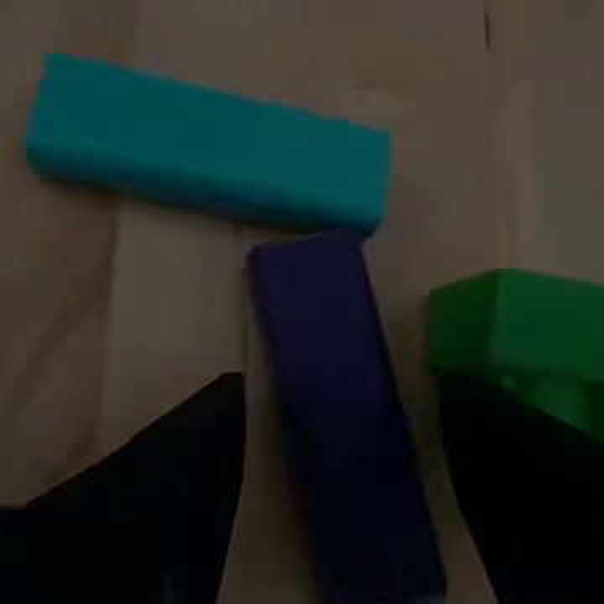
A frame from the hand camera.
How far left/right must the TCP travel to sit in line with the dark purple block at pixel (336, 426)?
left by 3 mm
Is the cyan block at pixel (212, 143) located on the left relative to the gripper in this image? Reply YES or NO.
YES
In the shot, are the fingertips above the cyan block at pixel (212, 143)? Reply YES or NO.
NO
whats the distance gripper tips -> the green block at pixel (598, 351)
48 mm
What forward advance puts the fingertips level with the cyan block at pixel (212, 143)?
23 mm
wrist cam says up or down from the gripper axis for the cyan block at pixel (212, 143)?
up
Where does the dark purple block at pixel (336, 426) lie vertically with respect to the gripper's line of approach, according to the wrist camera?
down by 4 mm
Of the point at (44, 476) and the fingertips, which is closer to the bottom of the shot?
the point at (44, 476)
